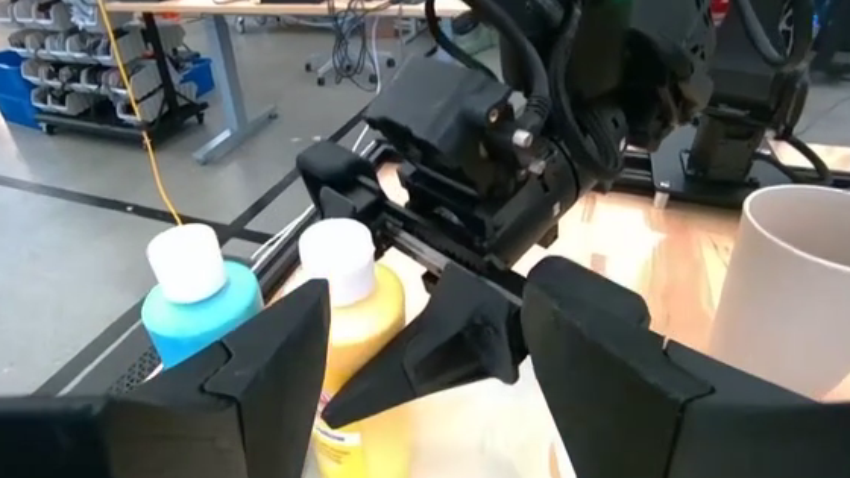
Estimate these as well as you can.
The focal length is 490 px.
Give me the in-plane correction for aiming the gripper at the yellow paint bottle at column 362, row 451.
2.1 centimeters to the left and 11.7 centimeters down in the end effector's frame.

Sideways move to line up with the blue bottle at column 204, row 299, please.
Approximately 8.3 centimeters to the left.

How far is the white cap at column 184, row 252 laterally from where the fingertips are?
Maybe 8.8 centimeters to the left.

how far in front of the tool tip is the blue bottle at column 204, row 299, along the approach
Roughly 7.8 centimeters.

Can you tell how far the yellow paint bottle at column 362, row 451 is from the camera?
I'd say 21.9 centimeters.

